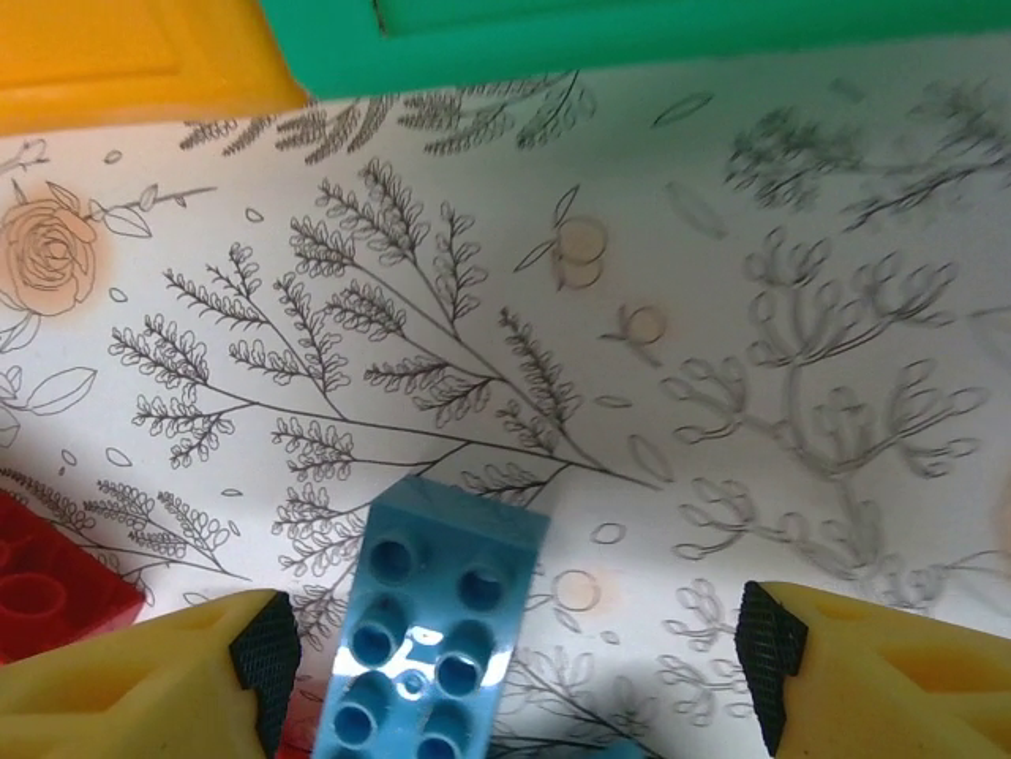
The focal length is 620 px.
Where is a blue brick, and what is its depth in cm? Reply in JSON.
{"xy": [435, 617], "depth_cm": 11.0}
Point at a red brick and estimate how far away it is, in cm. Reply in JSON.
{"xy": [48, 595], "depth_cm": 13.1}
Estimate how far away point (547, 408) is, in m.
0.122
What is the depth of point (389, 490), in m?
0.117
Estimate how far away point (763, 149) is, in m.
0.111
